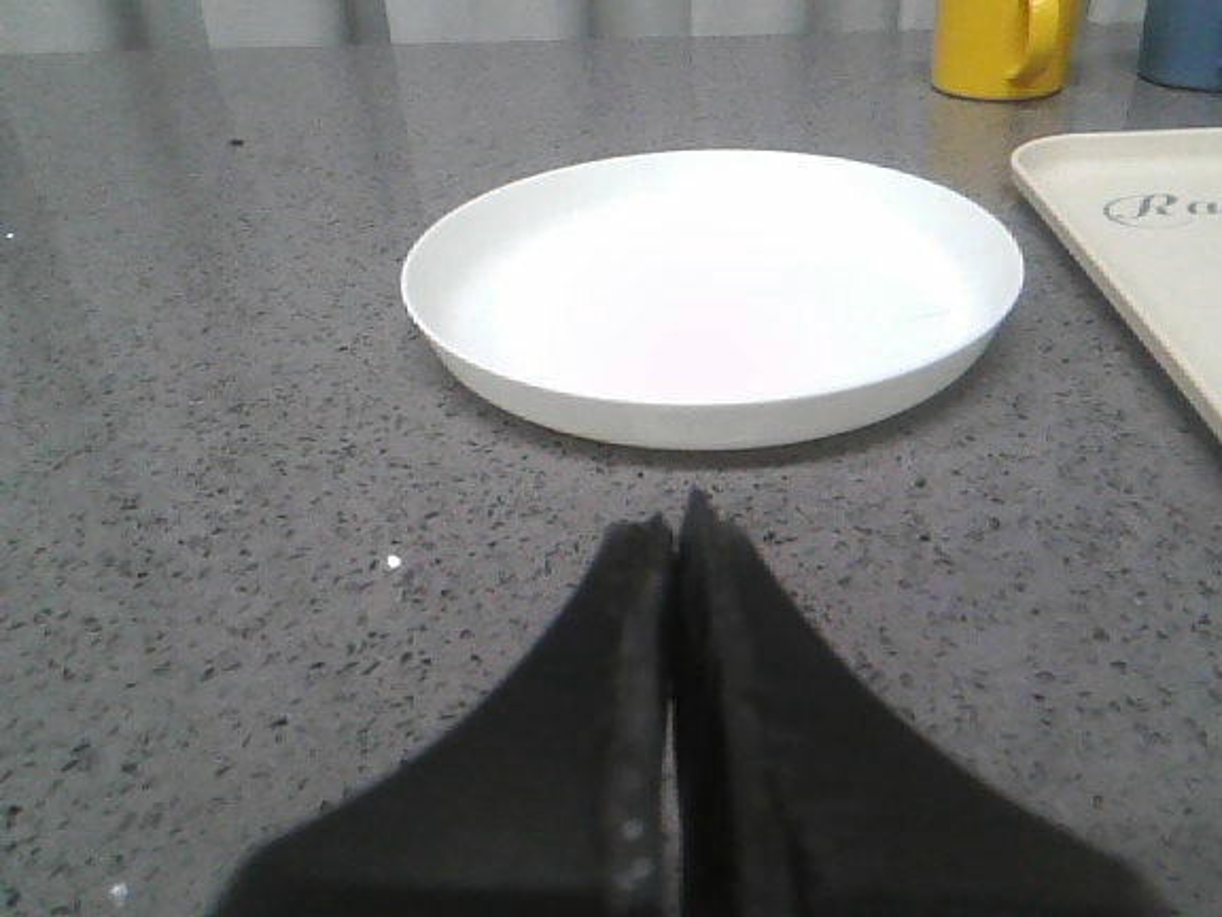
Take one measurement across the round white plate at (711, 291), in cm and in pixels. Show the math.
Real size: about 16.9 cm
Edges: (404, 301), (1015, 301)
Size in pixels = 1015 - 404 = 611 px
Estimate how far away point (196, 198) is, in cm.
43.9
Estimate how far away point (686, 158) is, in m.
0.409
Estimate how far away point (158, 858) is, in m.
0.164
